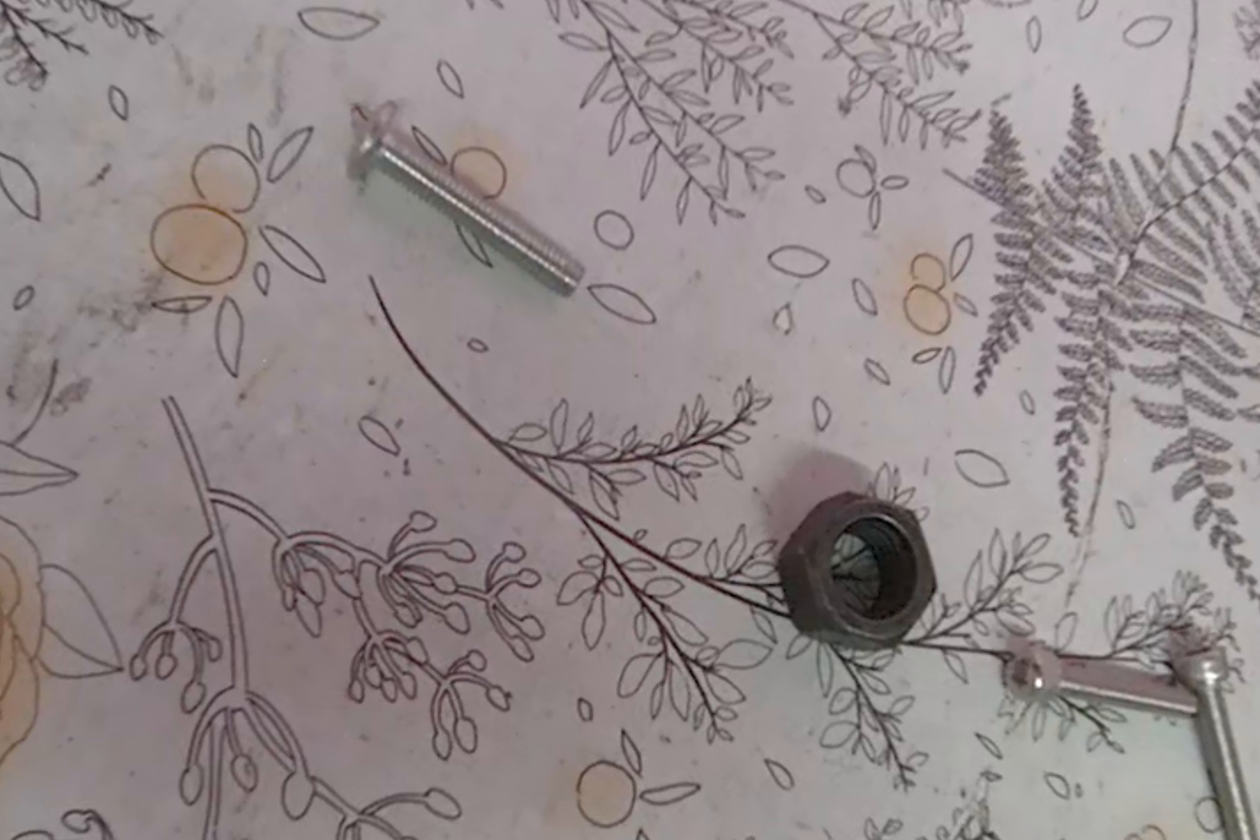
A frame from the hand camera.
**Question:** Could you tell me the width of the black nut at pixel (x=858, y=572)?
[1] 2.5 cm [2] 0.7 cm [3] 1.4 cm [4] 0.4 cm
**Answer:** 1

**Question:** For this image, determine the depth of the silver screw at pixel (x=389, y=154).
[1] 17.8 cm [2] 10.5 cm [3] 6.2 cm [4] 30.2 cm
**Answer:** 1

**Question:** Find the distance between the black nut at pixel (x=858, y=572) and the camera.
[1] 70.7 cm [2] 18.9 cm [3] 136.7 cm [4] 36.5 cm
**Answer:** 2

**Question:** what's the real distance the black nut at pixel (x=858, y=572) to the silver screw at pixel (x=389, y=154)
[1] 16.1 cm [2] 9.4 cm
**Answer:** 2

